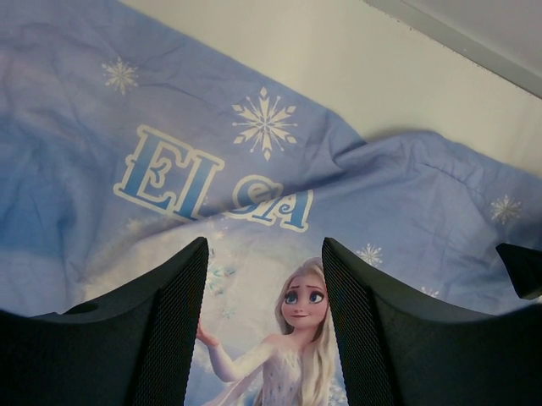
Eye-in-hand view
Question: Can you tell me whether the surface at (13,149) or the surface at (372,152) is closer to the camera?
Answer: Should be the surface at (13,149).

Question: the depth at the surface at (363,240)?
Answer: The surface at (363,240) sits about 0.410 meters away.

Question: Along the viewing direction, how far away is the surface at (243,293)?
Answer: Estimated at 0.384 meters.

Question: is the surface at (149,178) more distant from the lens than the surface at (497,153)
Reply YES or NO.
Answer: NO

